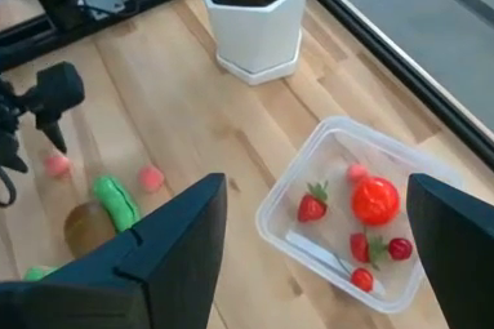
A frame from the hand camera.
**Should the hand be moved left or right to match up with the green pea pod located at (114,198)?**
Pretty sure it's left.

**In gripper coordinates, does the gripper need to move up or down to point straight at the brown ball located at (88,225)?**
To aim directly at the brown ball located at (88,225), the end effector must shift, in its own frame, down.

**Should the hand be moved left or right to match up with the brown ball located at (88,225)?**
Pretty sure it's left.

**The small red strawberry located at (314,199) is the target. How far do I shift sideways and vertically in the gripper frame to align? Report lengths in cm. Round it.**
You'd move 2 centimetres right and 20 centimetres down.

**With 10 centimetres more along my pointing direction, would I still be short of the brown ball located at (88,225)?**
Yes

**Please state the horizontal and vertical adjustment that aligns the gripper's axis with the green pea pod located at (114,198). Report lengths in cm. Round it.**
It's 22 centimetres left and 20 centimetres down in the gripper's frame.

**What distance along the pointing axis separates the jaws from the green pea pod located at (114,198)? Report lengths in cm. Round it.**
33 centimetres along the approach axis.

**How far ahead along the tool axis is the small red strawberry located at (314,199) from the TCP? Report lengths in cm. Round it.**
About 32 centimetres, forward only.

